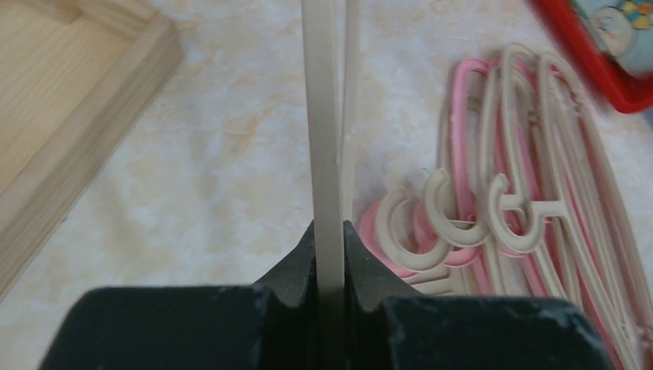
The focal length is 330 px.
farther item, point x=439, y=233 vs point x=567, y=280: Point x=567, y=280.
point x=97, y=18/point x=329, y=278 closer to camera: Point x=329, y=278.
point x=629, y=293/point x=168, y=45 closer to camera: Point x=168, y=45.
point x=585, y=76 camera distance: 0.472m.
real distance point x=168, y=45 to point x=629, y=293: 0.554m.
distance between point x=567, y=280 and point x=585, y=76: 0.308m.
